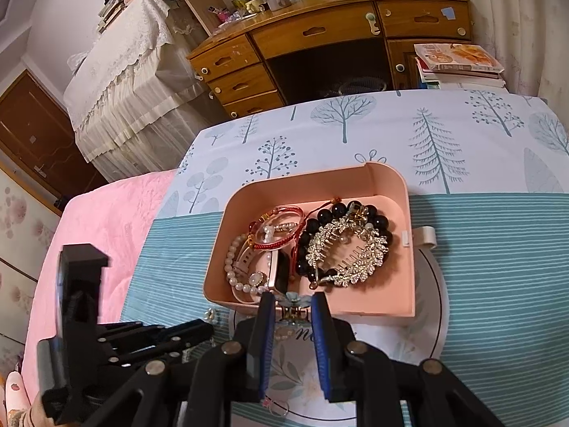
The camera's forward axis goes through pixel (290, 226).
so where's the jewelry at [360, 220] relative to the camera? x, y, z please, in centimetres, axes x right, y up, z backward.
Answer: (6.2, 1.2, -22.2)
